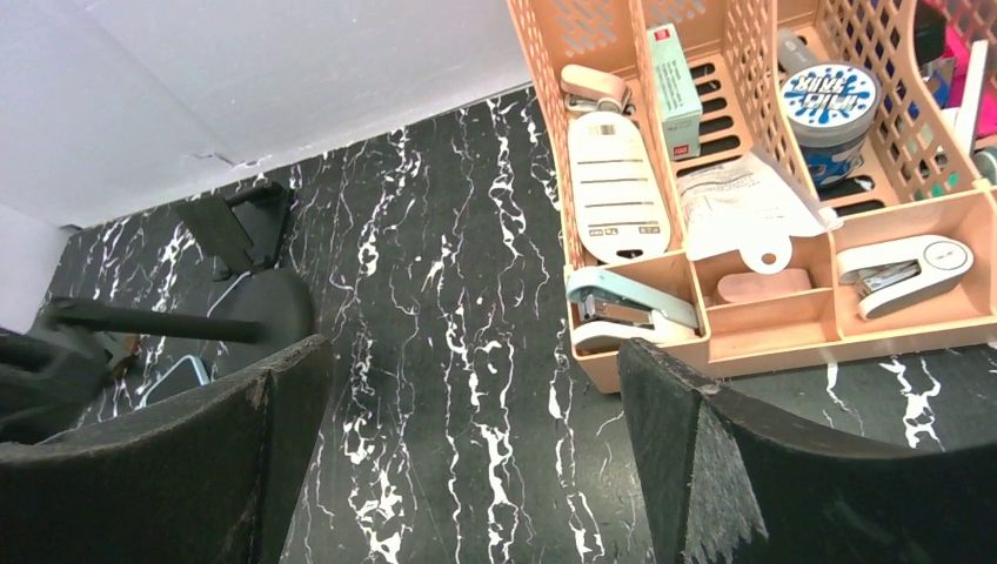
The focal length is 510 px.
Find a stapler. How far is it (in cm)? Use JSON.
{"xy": [902, 270], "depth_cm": 31.8}
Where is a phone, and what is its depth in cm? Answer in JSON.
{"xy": [185, 376], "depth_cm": 55.4}
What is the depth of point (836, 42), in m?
0.432
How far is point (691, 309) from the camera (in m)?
0.364
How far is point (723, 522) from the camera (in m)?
0.085
